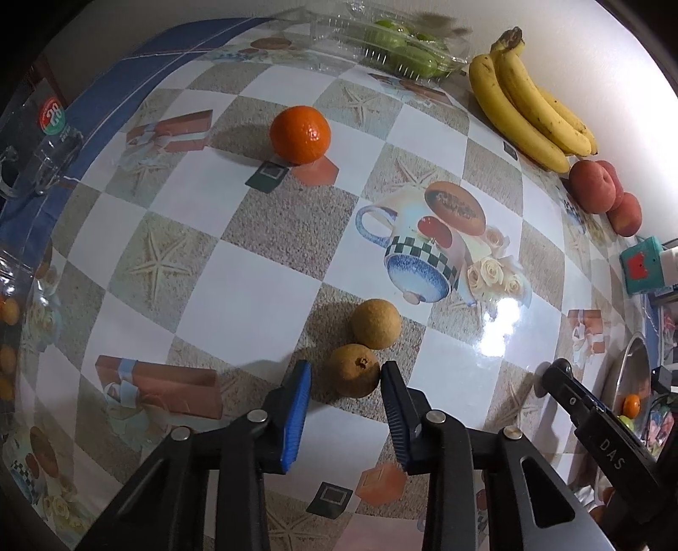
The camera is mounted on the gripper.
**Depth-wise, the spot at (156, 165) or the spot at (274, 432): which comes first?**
The nearer one is the spot at (274, 432).

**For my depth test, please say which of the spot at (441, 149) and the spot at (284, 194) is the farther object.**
The spot at (441, 149) is the more distant one.

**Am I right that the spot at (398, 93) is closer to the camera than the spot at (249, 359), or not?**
no

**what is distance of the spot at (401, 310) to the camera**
About 14.8 cm.

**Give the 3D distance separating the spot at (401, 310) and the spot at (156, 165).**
approx 20.4 cm

